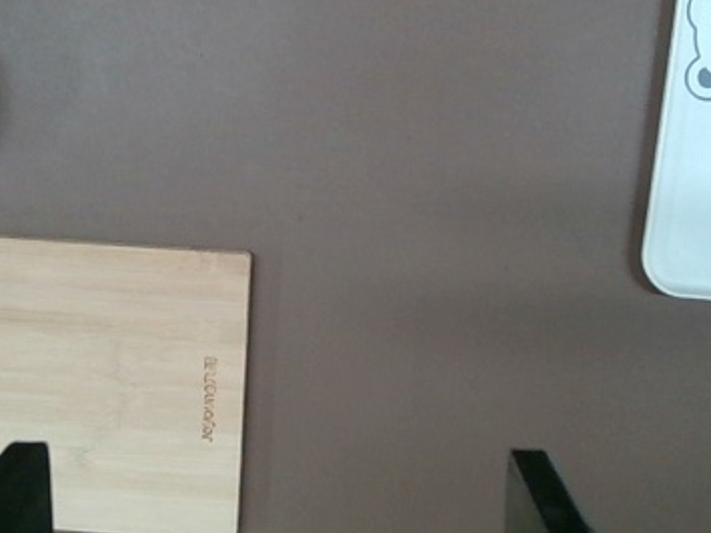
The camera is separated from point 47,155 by 59.1 cm.
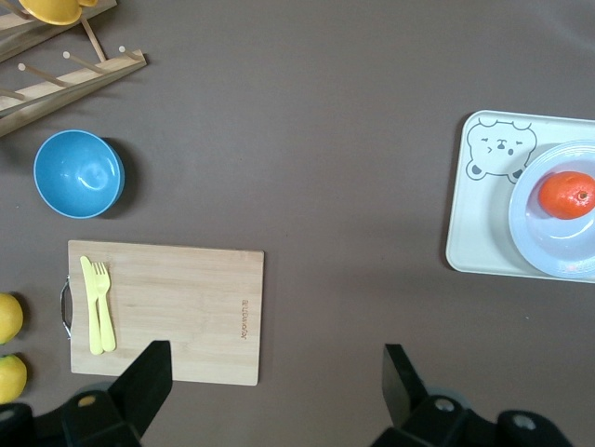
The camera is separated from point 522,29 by 56.9 cm.
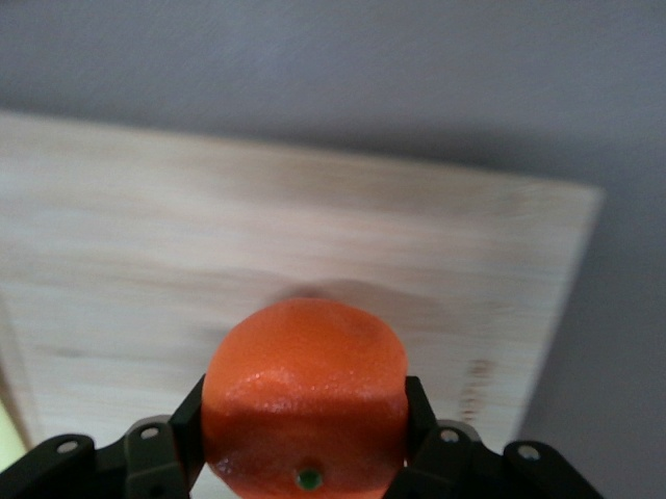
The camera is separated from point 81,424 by 20.5 cm.
